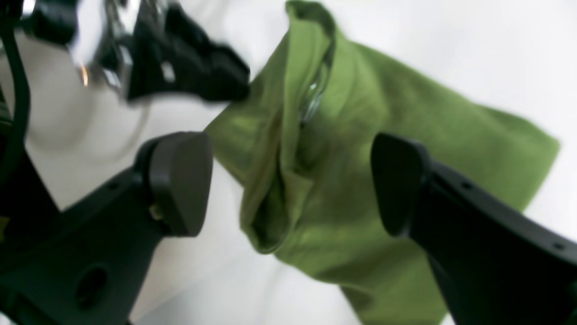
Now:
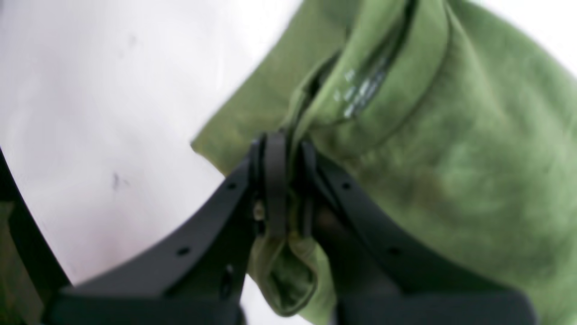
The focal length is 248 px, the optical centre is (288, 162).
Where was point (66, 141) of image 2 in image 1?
[95, 137]
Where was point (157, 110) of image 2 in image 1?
[173, 113]
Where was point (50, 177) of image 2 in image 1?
[78, 166]
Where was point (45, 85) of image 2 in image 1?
[80, 94]
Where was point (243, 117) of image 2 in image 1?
[239, 115]
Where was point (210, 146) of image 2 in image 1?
[213, 136]
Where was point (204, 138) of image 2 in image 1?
[209, 131]
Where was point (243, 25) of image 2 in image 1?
[241, 53]
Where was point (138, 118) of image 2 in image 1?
[157, 119]
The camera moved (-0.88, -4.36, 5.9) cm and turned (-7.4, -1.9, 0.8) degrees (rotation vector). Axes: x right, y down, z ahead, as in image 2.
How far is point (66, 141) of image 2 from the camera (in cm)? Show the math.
Same point in image 1: (95, 137)
Lens distortion: small
With the camera's turn undone = (95, 137) rotated by (7.4, 1.9, -0.8) degrees = (104, 108)
Disparity in x = 104 - 66 = 38 px
Pixels from centre = 104 - 288 = -184 px
Depth = (focal length * move right - pixels from centre * move ahead) / disparity = (248 * (-0.88) - (-184) * 5.9) / 38 = (-218.24 - (-1085.6)) / 38 = 867.36 / 38 = 22.8 cm
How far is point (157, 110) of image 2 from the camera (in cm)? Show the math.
Same point in image 1: (173, 113)
Lens distortion: small
With the camera's turn undone = (173, 113) rotated by (7.4, 1.9, -0.8) degrees = (178, 81)
Disparity in y = 81 - 110 = -29 px
Pixels from centre = 81 - 162 = -81 px
Depth = (focal length * move down - pixels from centre * move ahead) / disparity = (248 * (-4.36) - (-81) * 5.9) / (-29) = (-1081.28 - (-477.9)) / (-29) = -603.38 / (-29) = 20.8 cm
